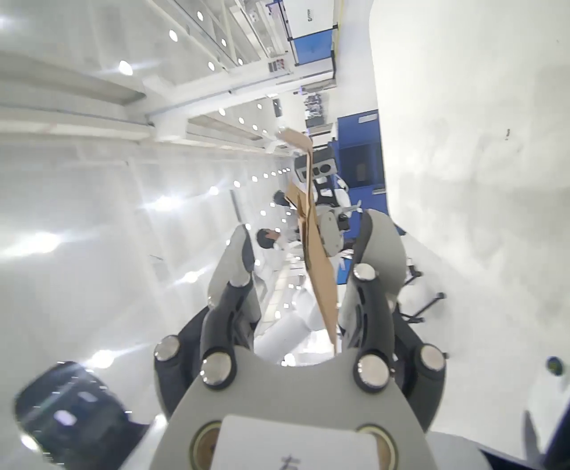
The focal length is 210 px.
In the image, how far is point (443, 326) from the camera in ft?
5.816

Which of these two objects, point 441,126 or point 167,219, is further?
point 167,219

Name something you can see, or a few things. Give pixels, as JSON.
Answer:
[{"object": "carton", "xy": [319, 271]}]

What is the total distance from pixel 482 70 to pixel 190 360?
380 millimetres

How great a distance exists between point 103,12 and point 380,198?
5.307m

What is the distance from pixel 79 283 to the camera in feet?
8.883

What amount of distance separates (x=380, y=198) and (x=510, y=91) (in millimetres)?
1126

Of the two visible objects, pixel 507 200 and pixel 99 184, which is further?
pixel 99 184

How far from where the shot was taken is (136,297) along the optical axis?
130.56 inches

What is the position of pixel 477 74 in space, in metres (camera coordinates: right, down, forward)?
(0.221, -0.182, 0.249)

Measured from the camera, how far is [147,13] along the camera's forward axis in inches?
144.50

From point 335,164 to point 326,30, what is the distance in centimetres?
534.9

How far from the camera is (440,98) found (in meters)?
0.337

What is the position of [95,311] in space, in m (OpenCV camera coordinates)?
(-2.904, 1.283, 2.794)

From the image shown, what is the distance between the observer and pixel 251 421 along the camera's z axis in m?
0.046

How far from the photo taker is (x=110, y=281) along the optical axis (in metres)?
3.045

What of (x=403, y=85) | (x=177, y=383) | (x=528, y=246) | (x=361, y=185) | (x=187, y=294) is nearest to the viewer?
(x=177, y=383)

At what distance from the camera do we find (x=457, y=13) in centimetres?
25.6
